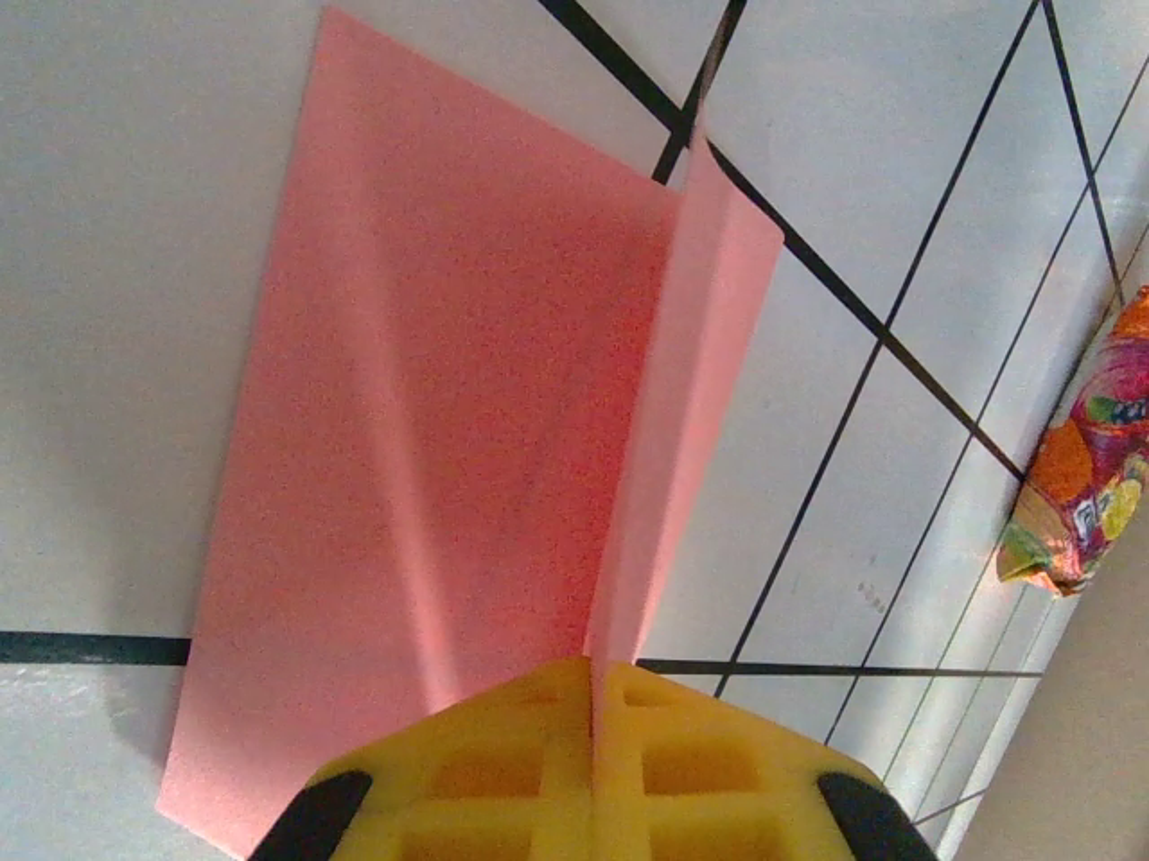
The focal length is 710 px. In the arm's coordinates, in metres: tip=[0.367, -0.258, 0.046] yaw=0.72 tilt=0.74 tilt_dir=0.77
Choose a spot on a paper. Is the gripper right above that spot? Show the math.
Paper: at (449, 363)
Where the gripper would land: (443, 580)
Offset right in the image ≈ 0.005 m
Offset up in the image ≈ 0.036 m
Image right, in the arm's axes = (cos(yaw), sin(yaw)) = (cos(0.72), sin(0.72)) = (0.752, 0.659)
Image up, in the arm's axes = (-sin(yaw), cos(yaw)) = (-0.659, 0.752)
Move = offset right · image right + offset up · image up = 0.005 · (0.752, 0.659) + 0.036 · (-0.659, 0.752) = (-0.020, 0.030) m
Target = tip + move = (0.367, -0.258) + (-0.020, 0.030) = (0.347, -0.228) m
Length of the move = √((-0.020)² + 0.030²) = 0.036 m
Lined up (within 0.02 m)? 0.036 ≥ 0.02, so no
